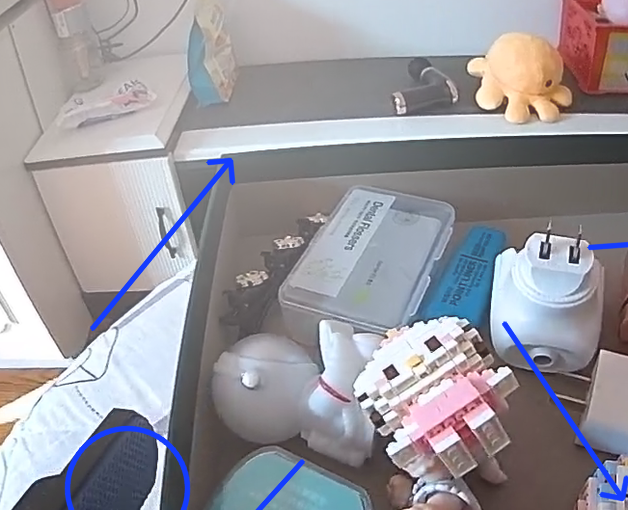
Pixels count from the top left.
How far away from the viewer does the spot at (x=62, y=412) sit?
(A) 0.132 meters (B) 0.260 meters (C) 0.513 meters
(B) 0.260 meters
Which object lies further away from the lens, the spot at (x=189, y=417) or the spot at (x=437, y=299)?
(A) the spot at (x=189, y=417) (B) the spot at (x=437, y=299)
(B) the spot at (x=437, y=299)
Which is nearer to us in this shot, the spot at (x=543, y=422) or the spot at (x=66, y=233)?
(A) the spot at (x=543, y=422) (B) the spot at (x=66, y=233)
(A) the spot at (x=543, y=422)
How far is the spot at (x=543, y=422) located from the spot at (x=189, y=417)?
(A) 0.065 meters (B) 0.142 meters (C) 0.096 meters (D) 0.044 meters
(B) 0.142 meters
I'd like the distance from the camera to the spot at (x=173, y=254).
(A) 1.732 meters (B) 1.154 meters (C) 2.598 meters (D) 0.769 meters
(B) 1.154 meters
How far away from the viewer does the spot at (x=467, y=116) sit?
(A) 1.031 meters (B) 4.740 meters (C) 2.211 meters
(A) 1.031 meters
